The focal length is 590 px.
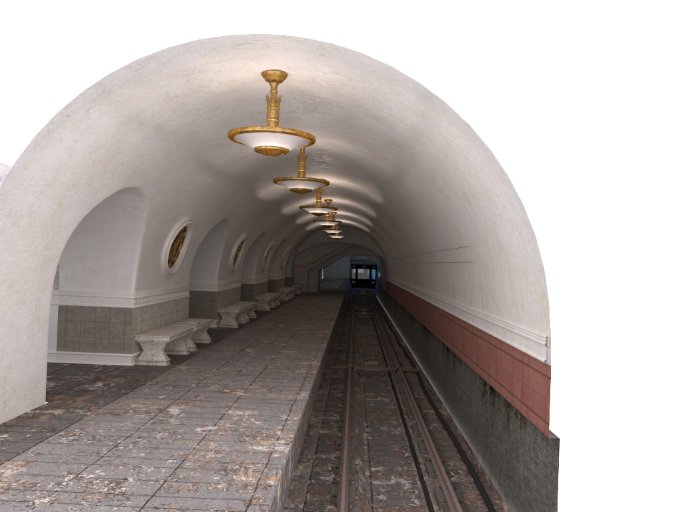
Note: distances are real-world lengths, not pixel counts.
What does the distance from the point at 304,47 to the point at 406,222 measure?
935 centimetres

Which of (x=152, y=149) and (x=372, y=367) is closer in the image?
(x=152, y=149)

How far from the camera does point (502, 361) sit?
7.32 metres

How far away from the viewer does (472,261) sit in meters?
8.84

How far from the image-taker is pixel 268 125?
6751mm

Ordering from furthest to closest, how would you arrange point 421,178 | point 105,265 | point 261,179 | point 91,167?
point 261,179
point 105,265
point 421,178
point 91,167

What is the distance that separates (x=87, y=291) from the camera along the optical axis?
10.0m

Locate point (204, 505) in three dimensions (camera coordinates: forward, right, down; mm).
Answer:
(4443, -1030, 1871)

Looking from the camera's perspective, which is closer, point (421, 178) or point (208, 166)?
point (421, 178)

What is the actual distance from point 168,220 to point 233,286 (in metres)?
7.68

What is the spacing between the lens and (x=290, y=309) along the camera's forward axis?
2284 centimetres

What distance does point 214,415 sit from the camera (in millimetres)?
7014

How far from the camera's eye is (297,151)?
37.8ft

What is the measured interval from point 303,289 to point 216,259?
66.7 ft

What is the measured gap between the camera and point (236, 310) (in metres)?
16.1

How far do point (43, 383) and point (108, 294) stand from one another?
2.98 meters

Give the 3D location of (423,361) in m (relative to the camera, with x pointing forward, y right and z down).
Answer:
(16.19, 2.25, 2.87)

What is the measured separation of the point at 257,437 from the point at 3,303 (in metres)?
3.06

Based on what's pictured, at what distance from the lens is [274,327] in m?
16.5

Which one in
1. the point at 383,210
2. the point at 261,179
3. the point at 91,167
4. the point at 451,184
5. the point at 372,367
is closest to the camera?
the point at 91,167

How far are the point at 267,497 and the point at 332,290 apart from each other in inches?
1410

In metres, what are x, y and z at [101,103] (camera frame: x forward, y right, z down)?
(6.07, -2.47, -1.57)

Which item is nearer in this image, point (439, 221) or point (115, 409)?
point (115, 409)
